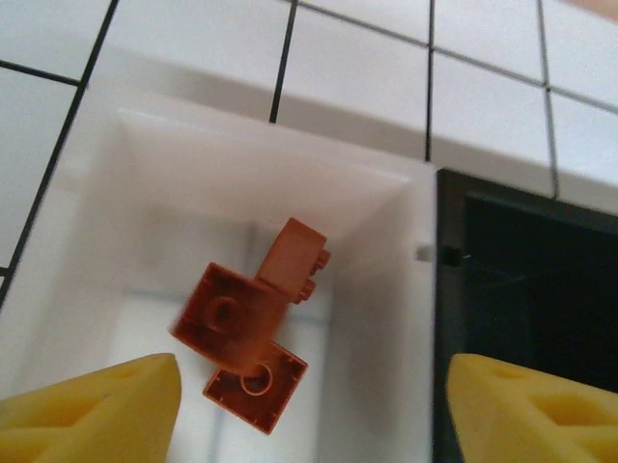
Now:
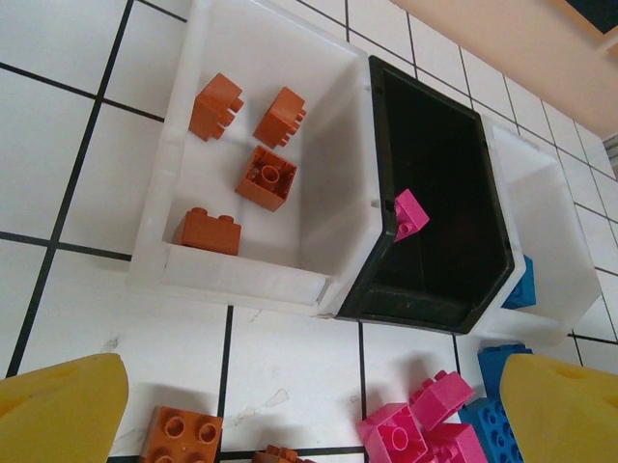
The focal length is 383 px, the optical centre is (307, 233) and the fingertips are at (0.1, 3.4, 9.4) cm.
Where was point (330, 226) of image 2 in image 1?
out of view
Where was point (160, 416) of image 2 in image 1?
out of view
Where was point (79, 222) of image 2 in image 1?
out of view
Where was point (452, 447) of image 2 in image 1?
out of view
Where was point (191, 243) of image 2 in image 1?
out of view
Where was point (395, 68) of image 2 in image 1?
[494, 184]
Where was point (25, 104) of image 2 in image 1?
out of view
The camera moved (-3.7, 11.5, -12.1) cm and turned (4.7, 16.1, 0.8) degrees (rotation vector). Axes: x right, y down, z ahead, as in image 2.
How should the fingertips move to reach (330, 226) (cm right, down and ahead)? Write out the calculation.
Match in image 1: out of view, so can't triangulate
Estimated depth: about 24.5 cm
Right of the camera = (x - centre x) * depth / focal length = (330 - 307) * 24.5 / 383 = 1.5 cm
Down from the camera = (y - centre y) * depth / focal length = (226 - 233) * 24.5 / 383 = -0.4 cm
From the fingertips = (right, down, depth) - fingertips = (1.5, -0.4, 24.5) - (0.1, 3.4, 9.4) = (1.4, -3.8, 15.1) cm
Between the fingers? no
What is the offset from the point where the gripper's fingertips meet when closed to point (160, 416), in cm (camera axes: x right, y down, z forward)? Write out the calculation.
Match in image 1: out of view, so can't triangulate
Estimated depth: about 18.0 cm
Right of the camera = (x - centre x) * depth / focal length = (160 - 307) * 18.0 / 383 = -6.9 cm
Down from the camera = (y - centre y) * depth / focal length = (416 - 233) * 18.0 / 383 = 8.6 cm
From the fingertips = (right, down, depth) - fingertips = (-6.9, 8.6, 18.0) - (0.1, 3.4, 9.4) = (-7.0, 5.2, 8.6) cm
Between the fingers? no
